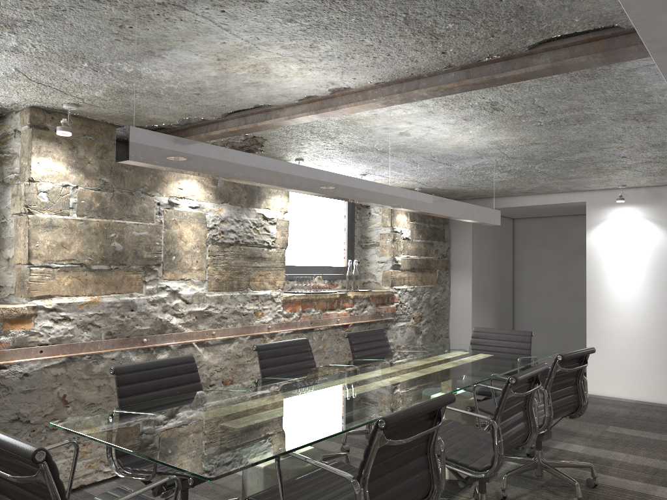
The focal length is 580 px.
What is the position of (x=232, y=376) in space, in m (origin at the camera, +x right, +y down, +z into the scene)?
(-0.74, 0.93, 4.24)

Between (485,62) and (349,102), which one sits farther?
(349,102)

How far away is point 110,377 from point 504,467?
2.55 meters

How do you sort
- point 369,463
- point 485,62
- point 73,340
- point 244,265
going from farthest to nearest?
point 244,265
point 73,340
point 485,62
point 369,463

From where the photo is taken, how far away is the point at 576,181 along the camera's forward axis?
556cm

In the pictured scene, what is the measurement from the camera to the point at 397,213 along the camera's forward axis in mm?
6103

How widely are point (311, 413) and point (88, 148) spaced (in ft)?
6.96

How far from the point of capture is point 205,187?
406 cm

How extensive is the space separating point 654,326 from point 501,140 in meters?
3.17

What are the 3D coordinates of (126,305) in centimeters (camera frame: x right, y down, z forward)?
(-127, 34, 354)

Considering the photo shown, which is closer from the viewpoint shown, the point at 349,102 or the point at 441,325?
the point at 349,102

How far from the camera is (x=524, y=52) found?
228 cm

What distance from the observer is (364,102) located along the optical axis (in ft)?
8.93

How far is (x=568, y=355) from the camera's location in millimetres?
3179

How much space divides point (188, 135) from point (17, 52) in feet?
4.23

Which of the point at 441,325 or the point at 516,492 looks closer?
the point at 516,492

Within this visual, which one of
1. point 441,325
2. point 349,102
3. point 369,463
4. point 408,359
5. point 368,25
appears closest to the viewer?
point 369,463

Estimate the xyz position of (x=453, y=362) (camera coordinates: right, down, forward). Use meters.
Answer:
(0.75, 0.70, 3.62)

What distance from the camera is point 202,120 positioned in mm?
3449

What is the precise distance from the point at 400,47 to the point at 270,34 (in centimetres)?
51

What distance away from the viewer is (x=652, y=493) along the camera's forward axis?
3355 millimetres

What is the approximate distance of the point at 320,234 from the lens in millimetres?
5695

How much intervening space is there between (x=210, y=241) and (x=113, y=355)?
103cm
